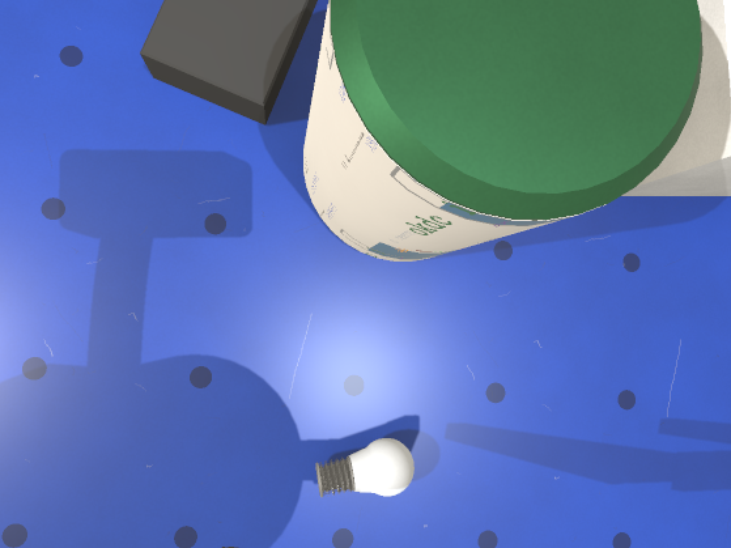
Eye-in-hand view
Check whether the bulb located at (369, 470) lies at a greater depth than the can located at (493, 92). Yep
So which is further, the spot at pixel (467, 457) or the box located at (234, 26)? spot at pixel (467, 457)
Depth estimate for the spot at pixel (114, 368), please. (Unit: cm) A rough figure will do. 18
